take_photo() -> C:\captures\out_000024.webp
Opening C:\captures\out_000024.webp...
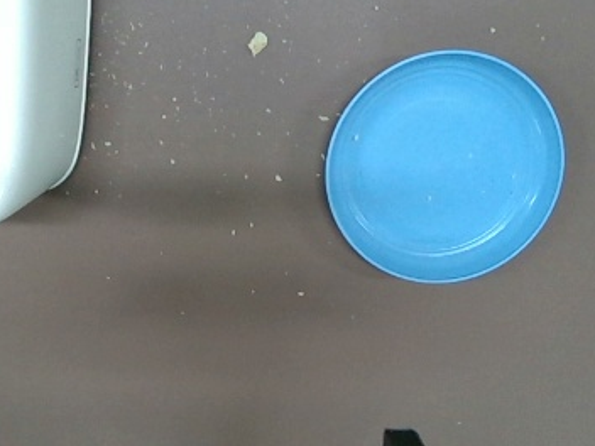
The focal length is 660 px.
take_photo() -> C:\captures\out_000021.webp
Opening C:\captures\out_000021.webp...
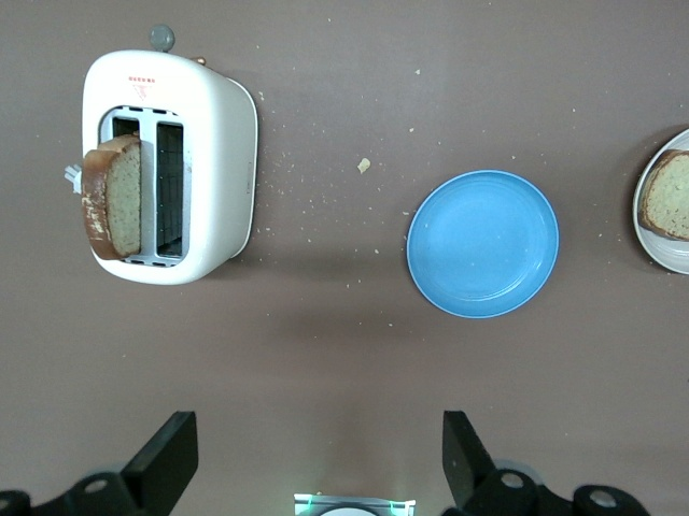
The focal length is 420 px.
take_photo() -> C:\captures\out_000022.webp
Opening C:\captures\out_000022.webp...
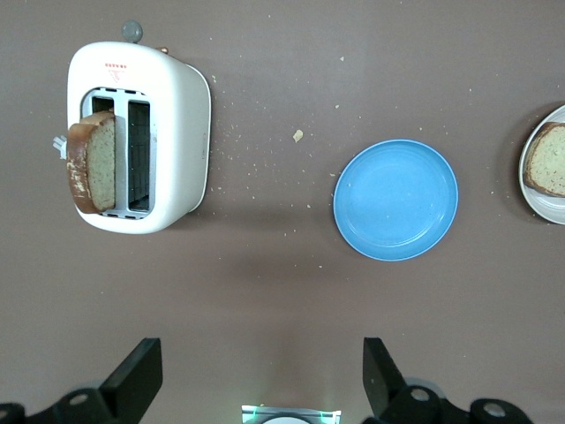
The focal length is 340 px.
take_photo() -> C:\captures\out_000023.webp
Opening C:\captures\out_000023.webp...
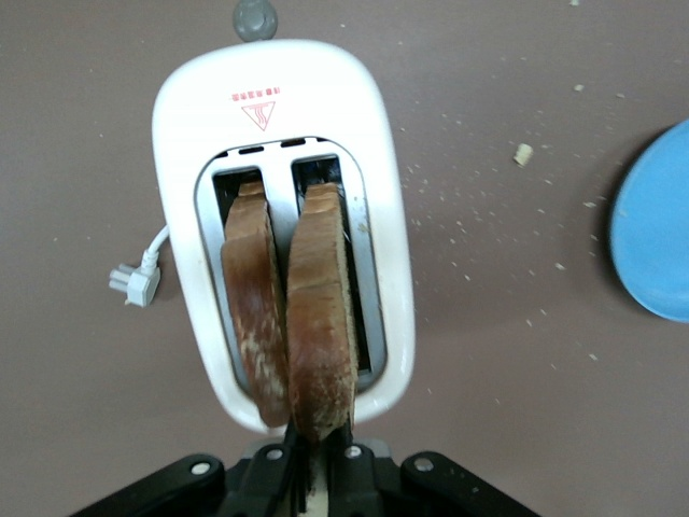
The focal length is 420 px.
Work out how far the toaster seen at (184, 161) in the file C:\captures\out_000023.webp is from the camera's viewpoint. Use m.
0.210 m.
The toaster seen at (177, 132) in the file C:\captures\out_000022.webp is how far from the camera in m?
0.402 m.
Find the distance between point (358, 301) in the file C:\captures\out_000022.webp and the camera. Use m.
0.613 m.
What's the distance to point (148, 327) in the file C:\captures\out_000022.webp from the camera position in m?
0.636 m.
